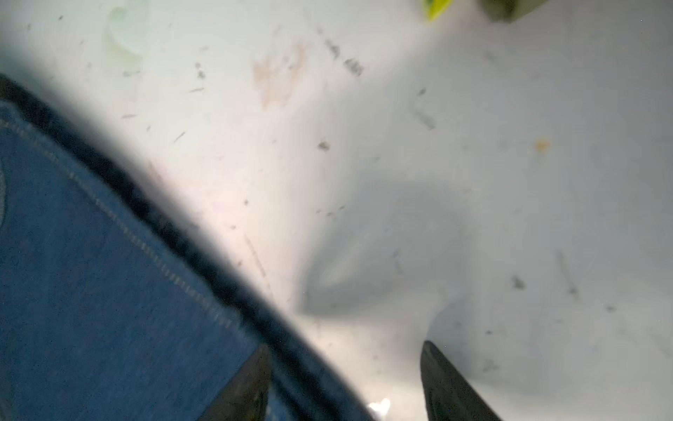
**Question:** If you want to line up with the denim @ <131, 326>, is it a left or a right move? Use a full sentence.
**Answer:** Relative to the end effector, the denim @ <131, 326> falls on the left.

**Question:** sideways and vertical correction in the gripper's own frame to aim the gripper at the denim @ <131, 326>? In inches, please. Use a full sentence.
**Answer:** The in-plane displacement from the gripper axis to the denim @ <131, 326> amounts to 4.5 in to the left and 0.8 in down.

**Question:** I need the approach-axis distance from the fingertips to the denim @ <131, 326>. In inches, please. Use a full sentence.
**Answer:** Measured along the approach axis, the fingertips are short of the denim @ <131, 326> by 1.1 in.

